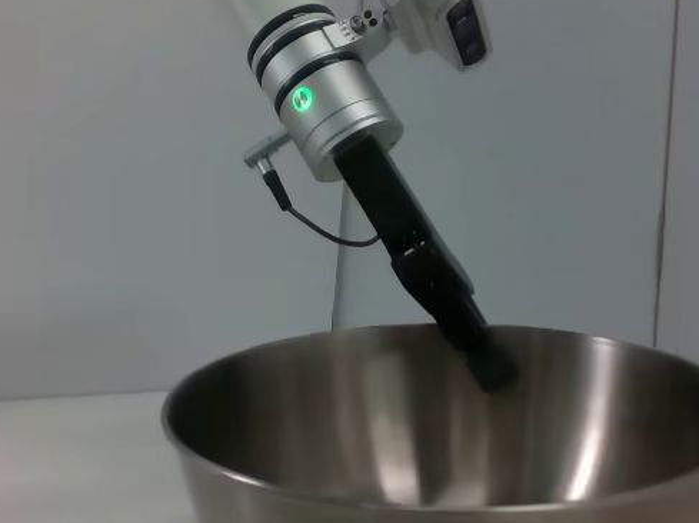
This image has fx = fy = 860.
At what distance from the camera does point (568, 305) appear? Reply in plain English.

Along the camera's viewing axis, point (568, 305) is 76.9 cm out.

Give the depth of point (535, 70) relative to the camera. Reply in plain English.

Looking through the camera, point (535, 70) is about 79.4 cm away.

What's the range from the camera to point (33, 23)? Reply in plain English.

From the lens, point (33, 23) is about 75.5 cm away.

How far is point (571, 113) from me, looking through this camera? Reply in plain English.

Point (571, 113) is at a depth of 76.5 cm.

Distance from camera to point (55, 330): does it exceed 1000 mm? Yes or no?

no

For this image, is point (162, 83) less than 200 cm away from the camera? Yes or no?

yes

